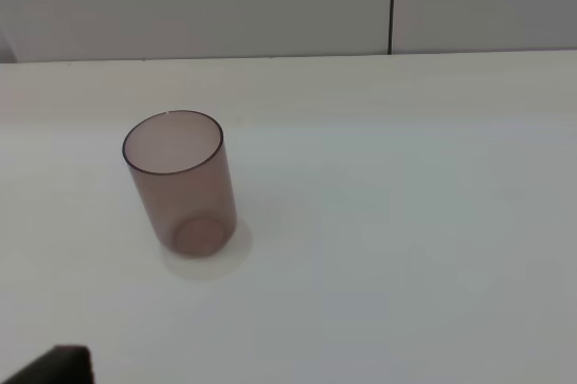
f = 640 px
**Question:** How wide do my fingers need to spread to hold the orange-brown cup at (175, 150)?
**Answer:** 6.2 cm.

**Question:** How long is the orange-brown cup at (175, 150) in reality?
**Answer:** 10.8 cm.

